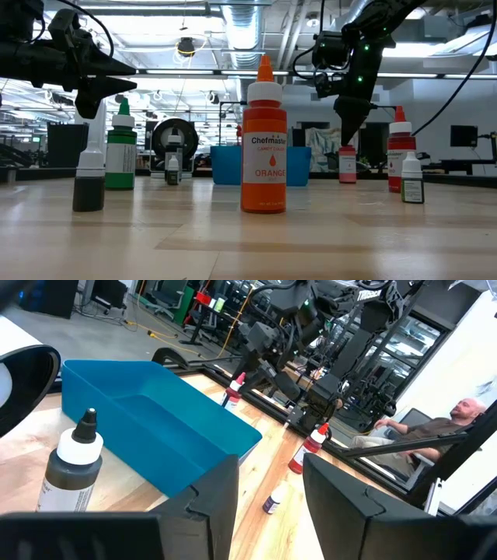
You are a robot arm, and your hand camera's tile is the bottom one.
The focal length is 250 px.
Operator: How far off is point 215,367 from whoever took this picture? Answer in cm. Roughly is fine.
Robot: approx. 86 cm
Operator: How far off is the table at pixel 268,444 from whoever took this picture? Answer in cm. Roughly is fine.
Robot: approx. 58 cm
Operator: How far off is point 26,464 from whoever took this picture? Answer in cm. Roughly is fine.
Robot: approx. 25 cm
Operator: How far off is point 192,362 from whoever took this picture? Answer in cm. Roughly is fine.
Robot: approx. 76 cm
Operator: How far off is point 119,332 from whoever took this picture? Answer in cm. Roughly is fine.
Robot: approx. 329 cm
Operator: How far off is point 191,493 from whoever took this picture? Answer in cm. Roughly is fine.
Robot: approx. 7 cm
